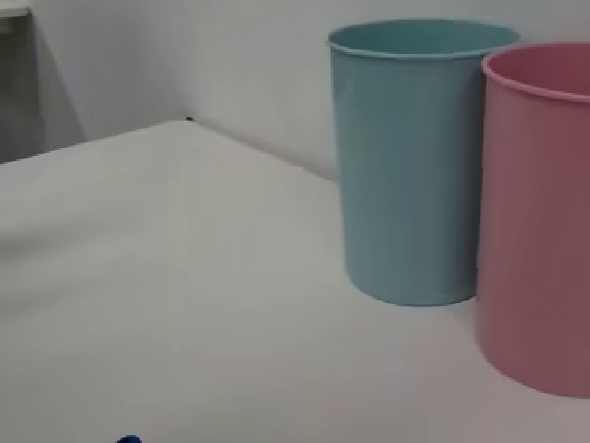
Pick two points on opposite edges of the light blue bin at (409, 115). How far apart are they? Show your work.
Physical size ~ 26.7 cm
Edges: (423, 19), (423, 305)
Apparent size = 305 - 19 = 286 px
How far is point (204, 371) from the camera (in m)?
0.49
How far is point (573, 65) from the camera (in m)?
0.47
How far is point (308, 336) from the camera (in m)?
0.53
